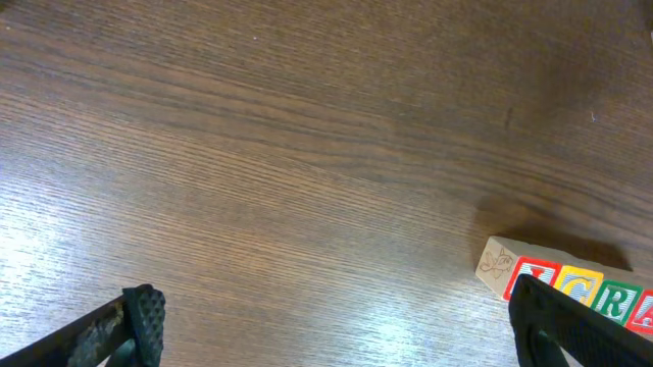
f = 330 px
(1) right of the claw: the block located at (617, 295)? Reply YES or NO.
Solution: YES
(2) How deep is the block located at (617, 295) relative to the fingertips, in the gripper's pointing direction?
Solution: About 83 millimetres
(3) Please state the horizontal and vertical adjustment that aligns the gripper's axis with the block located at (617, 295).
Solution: Right by 182 millimetres and down by 80 millimetres
